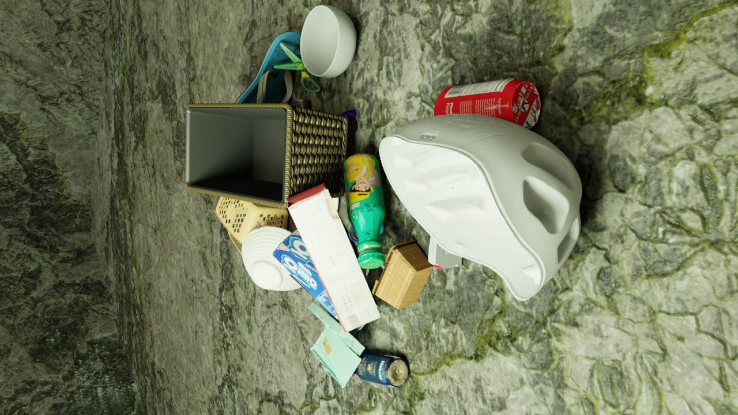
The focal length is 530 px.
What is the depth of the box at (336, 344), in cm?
107.0
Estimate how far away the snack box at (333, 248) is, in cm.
92.4
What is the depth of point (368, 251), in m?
1.031
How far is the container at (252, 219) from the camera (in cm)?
132.2
